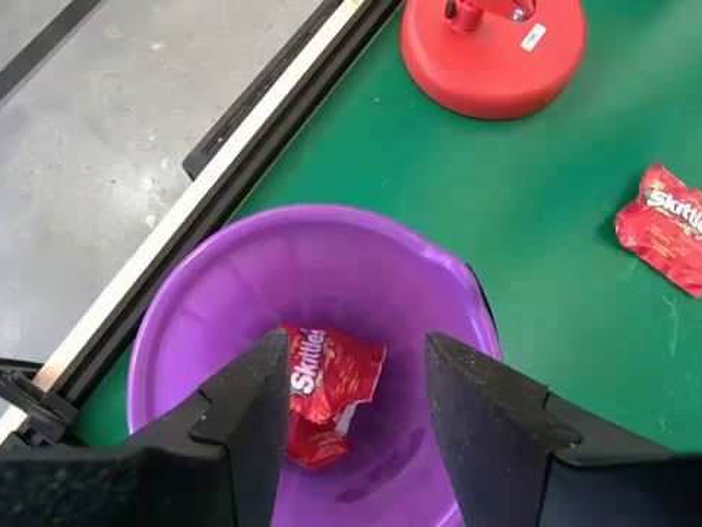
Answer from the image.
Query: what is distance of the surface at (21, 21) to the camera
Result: The depth is 136.2 centimetres.
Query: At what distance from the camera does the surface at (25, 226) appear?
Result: I'd say 120.5 centimetres.
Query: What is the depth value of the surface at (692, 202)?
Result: Roughly 37.6 centimetres.
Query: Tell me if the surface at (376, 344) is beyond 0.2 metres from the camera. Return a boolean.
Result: True
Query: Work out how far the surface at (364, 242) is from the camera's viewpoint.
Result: Somewhere near 23.9 centimetres.
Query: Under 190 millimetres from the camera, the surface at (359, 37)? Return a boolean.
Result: False
